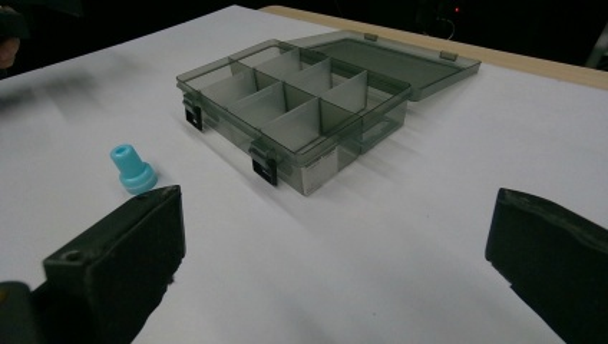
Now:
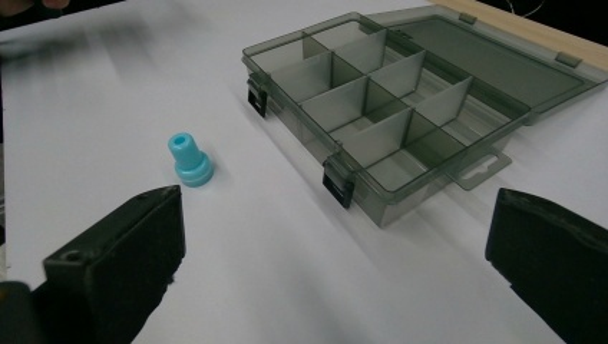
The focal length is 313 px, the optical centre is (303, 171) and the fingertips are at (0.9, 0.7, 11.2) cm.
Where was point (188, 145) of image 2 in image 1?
[129, 153]
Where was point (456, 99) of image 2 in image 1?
[359, 91]
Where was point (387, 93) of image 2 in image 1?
[300, 91]
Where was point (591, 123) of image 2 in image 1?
[469, 97]
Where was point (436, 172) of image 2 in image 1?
[339, 139]
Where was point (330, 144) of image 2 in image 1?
[251, 131]
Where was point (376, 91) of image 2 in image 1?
[292, 92]
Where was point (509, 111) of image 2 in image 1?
[397, 90]
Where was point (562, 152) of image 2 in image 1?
[449, 119]
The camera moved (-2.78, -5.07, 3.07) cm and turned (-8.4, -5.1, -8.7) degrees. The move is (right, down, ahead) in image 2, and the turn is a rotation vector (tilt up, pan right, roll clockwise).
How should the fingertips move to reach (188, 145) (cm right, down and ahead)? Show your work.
In image 1: (129, 153)
Lens distortion: small
Corrected for the turn = (129, 153) rotated by (8.4, 5.1, 8.7) degrees = (168, 84)
Shift in y = 84 − 145 = -61 px
Pixels from centre = 84 − 171 = -87 px
Depth = (focal length × move down − pixels from centre × move ahead) / shift = (313 × (-5.07) − (-87) × 3.07) / (-61) = (-1586.91 − (-267.09)) / (-61) = -1319.82 / (-61) = 21.6 cm
Right of the camera = (x − centre x) × depth / focal length = (188 − 303) × 21.6 / 313 = -7.9 cm
Down from the camera = (y − centre y) × depth / focal length = (145 − 171) × 21.6 / 313 = -1.8 cm
From the fingertips = (right, down, depth) − fingertips = (-7.9, -1.8, 21.6) − (0.9, 0.7, 11.2) = (-8.8, -2.5, 10.4) cm
Between the fingers? no
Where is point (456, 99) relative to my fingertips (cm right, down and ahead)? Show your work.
In image 1: (359, 91)
Lens distortion: small
Corrected for the turn = (359, 91) rotated by (8.4, 5.1, 8.7) degrees = (408, 50)
Shift in y = 50 − 99 = -49 px
Pixels from centre = 50 − 171 = -121 px
Depth = (focal length × move down − pixels from centre × move ahead) / shift = (313 × (-5.07) − (-121) × 3.07) / (-49) = (-1586.91 − (-371.47)) / (-49) = -1215.44 / (-49) = 24.8 cm
Right of the camera = (x − centre x) × depth / focal length = (456 − 303) × 24.8 / 313 = 12.1 cm
Down from the camera = (y − centre y) × depth / focal length = (99 − 171) × 24.8 / 313 = -5.7 cm
From the fingertips = (right, down, depth) − fingertips = (12.1, -5.7, 24.8) − (0.9, 0.7, 11.2) = (11.2, -6.4, 13.6) cm
Between the fingers? no
